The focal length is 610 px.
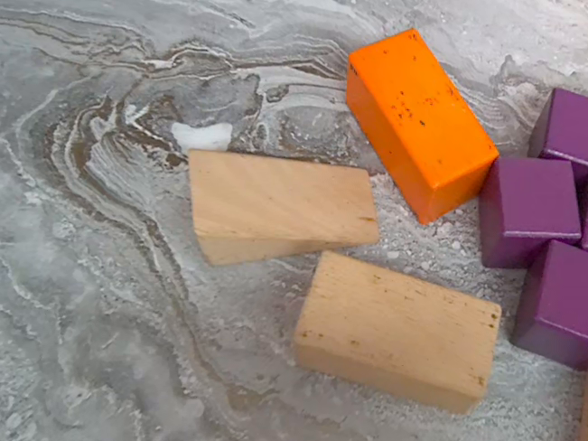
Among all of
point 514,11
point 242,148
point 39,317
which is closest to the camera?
point 39,317

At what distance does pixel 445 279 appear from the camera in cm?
22.1

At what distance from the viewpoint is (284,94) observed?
0.255 metres

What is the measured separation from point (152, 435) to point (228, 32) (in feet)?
0.485

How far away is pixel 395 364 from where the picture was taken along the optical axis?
0.179 m

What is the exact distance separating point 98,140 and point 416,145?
11.5 cm

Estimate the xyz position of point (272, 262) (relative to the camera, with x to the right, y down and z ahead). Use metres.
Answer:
(-0.005, 0.014, 0.226)

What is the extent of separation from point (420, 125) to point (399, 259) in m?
0.047

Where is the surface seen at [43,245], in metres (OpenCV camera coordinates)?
(-0.077, 0.008, 0.233)

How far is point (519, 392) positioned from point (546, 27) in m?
0.161

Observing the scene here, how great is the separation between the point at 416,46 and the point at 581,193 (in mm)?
82

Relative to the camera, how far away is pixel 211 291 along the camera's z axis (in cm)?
22.3

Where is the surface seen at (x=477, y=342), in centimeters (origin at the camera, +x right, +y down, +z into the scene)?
(5.7, 3.6, 18.0)

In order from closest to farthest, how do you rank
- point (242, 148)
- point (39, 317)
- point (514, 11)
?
point (39, 317)
point (242, 148)
point (514, 11)

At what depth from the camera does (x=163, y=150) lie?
0.808 feet

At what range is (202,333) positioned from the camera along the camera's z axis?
0.713ft

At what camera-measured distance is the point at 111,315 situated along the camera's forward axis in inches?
8.72

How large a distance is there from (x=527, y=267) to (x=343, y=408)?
0.272ft

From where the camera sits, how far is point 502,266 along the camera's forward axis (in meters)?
0.219

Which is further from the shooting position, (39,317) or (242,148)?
(242,148)

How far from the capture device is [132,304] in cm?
22.3
